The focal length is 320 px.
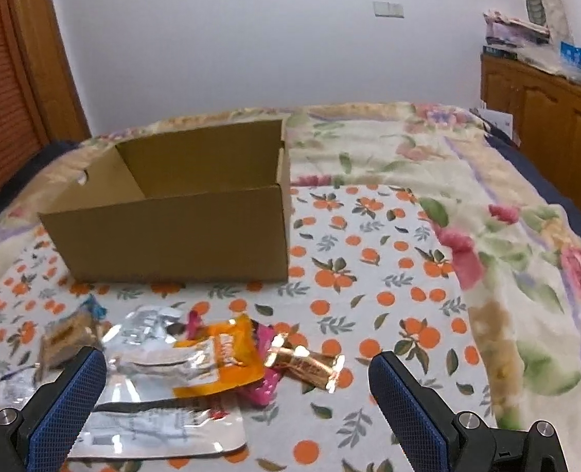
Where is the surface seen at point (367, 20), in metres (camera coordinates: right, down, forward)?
(0.483, -1.198, 1.445)

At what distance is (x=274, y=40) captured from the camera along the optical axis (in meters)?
1.537

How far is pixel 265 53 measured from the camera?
158.3 cm

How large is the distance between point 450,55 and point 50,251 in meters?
2.082

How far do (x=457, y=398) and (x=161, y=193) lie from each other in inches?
21.94

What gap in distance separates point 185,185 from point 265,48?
4.615 ft

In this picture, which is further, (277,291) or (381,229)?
(381,229)

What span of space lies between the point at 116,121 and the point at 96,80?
1.072 feet

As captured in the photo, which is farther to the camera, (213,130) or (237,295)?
(213,130)

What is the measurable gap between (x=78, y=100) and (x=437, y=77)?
2269mm

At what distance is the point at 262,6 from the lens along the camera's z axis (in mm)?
1417

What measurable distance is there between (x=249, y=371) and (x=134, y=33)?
1.998 m

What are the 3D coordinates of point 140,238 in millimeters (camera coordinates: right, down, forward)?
(-166, 1, 326)

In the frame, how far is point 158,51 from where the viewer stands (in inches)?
60.38

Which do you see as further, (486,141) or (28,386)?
(486,141)

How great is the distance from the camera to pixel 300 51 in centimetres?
157.6

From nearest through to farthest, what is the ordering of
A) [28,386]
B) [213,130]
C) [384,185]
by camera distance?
[28,386]
[213,130]
[384,185]

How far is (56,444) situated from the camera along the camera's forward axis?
0.054 metres

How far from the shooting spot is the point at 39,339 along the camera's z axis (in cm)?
29.1

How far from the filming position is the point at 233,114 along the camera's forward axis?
102.9cm

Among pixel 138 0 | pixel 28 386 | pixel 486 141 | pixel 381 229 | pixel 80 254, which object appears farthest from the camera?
pixel 138 0

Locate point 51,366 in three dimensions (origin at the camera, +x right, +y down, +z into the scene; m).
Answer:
(-0.261, 0.143, 0.255)

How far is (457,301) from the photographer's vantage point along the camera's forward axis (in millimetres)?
316
